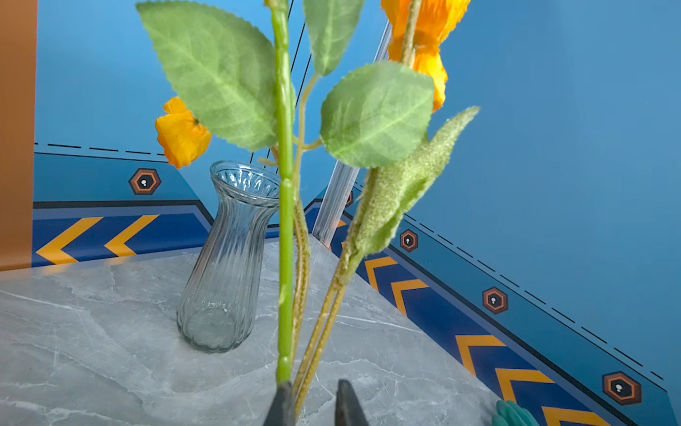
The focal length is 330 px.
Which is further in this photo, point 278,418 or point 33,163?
point 33,163

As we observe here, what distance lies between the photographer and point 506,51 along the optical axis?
0.609 metres

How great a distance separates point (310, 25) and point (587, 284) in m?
0.613

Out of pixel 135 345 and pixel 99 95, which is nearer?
pixel 135 345

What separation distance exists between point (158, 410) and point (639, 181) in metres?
0.691

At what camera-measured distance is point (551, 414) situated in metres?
0.587

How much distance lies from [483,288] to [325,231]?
0.394 m

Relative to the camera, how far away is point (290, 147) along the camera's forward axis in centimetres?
10.5

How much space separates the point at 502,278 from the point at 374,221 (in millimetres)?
587

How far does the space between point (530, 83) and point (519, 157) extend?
0.386ft

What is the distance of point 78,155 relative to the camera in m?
0.413

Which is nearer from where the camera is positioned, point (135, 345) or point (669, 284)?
point (135, 345)

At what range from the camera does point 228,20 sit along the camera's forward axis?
97 millimetres

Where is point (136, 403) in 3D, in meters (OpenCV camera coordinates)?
(-0.212, 0.184, 0.321)

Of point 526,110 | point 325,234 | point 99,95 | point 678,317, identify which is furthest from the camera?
point 325,234

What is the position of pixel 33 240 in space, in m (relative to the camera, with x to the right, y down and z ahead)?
(-0.426, 0.035, 0.417)

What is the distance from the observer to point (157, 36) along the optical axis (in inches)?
3.46

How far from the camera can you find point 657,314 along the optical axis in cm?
50.5

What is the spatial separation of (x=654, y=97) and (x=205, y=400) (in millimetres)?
703

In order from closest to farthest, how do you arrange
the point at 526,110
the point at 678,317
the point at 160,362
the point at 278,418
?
the point at 278,418, the point at 160,362, the point at 678,317, the point at 526,110

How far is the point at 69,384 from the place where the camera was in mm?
309

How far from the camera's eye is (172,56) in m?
0.090

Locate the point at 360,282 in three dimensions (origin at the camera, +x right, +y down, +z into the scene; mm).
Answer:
(41, 141, 718)
